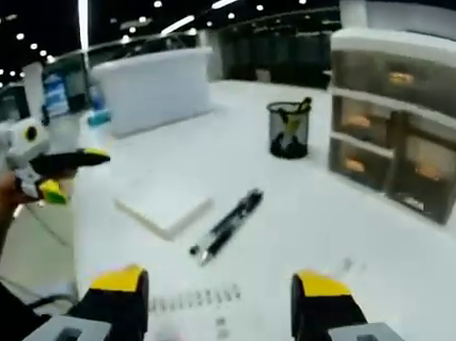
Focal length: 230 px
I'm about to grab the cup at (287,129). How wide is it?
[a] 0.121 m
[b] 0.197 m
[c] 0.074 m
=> [c]
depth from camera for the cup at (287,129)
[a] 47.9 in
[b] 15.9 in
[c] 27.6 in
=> [b]
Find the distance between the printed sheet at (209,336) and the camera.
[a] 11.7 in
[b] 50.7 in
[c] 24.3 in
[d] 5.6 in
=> [d]
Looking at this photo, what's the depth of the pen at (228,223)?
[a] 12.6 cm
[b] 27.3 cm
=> [b]
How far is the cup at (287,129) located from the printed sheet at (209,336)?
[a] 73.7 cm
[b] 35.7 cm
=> [b]
